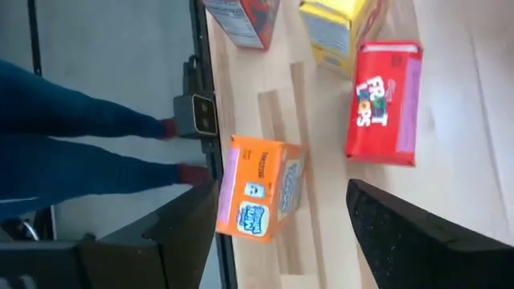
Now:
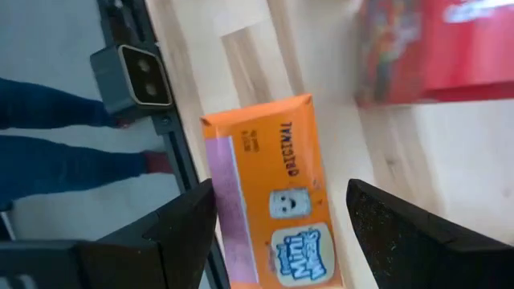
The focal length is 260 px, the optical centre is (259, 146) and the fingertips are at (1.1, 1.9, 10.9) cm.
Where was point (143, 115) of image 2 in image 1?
[195, 138]
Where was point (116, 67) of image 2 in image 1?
[188, 108]
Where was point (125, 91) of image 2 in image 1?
[192, 123]
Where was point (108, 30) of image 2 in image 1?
[187, 83]
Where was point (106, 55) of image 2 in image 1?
[183, 100]
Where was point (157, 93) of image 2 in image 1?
[209, 125]
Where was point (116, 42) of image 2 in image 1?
[191, 92]
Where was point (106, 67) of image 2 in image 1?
[183, 108]
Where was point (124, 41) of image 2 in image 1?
[195, 91]
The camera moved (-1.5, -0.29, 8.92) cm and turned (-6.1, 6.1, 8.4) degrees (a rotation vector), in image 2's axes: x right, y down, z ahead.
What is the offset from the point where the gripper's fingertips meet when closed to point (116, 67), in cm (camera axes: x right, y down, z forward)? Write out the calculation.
Same point in image 1: (188, 108)
Lens distortion: small
Corrected for the turn = (188, 108) rotated by (6.1, -6.1, -8.4) degrees = (148, 91)
Shift in x = 148 - 116 = 32 px
Pixels from centre = 148 - 259 = -111 px
Depth = (focal length × move right - pixels from centre × move ahead) / shift = (260 × (-1.5) - (-111) × 8.92) / 32 = (-390 - (-990.12)) / 32 = 600.12 / 32 = 18.8 cm
Right of the camera ≈ -10.5 cm
Down from the camera ≈ -5.7 cm
Offset = (right, down, depth) - fingertips = (-10.5, -5.7, 18.8) - (1.1, 1.9, 10.9) = (-11.6, -7.6, 7.9) cm
If I closed now, would that point be between the fingertips? no
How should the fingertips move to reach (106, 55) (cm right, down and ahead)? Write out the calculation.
Same point in image 1: (183, 100)
Lens distortion: small
Corrected for the turn = (183, 100) rotated by (6.1, -6.1, -8.4) degrees = (141, 83)
Shift in x = 141 - 106 = 35 px
Pixels from centre = 141 - 259 = -118 px
Depth = (focal length × move right - pixels from centre × move ahead) / shift = (260 × (-1.5) - (-118) × 8.92) / 35 = (-390 - (-1052.56)) / 35 = 662.56 / 35 = 18.9 cm
Right of the camera ≈ -11.3 cm
Down from the camera ≈ -6.6 cm
Offset = (right, down, depth) - fingertips = (-11.3, -6.6, 18.9) - (1.1, 1.9, 10.9) = (-12.4, -8.5, 8.0) cm
If I closed now, would that point be between the fingertips? no
